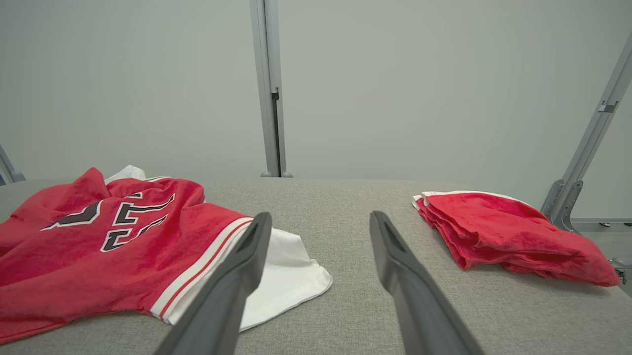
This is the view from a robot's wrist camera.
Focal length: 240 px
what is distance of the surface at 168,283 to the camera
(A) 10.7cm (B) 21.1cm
(B)
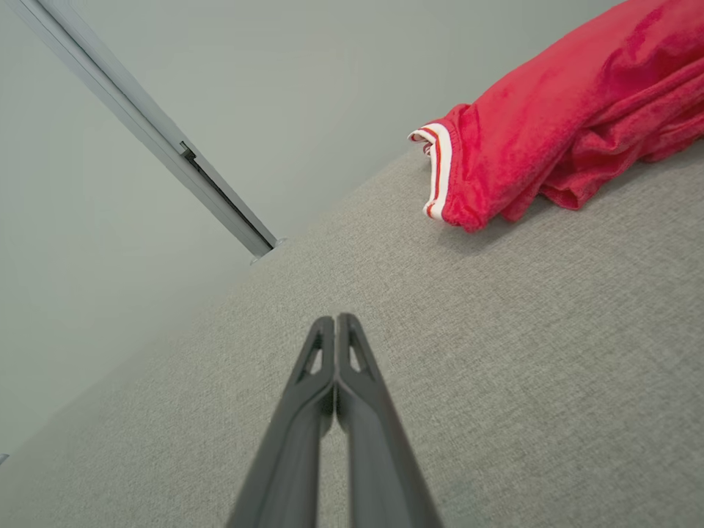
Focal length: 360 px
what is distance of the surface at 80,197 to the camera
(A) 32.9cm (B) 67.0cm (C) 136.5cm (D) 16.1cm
(B)
